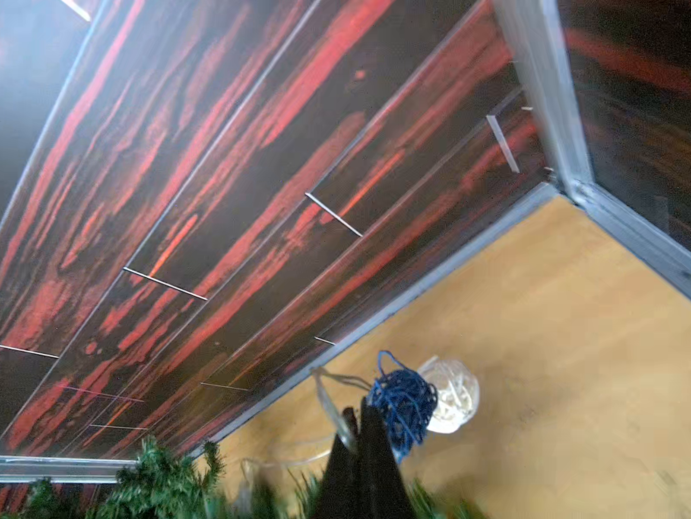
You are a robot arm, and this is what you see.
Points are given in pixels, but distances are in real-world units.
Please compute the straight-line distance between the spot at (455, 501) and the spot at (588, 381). 20.5 centimetres.
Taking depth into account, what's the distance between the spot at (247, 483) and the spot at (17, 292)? 50.6 centimetres.
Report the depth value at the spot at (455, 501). 35.0 centimetres.
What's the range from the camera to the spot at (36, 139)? 28.1 centimetres.
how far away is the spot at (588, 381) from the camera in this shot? 31.0 centimetres.
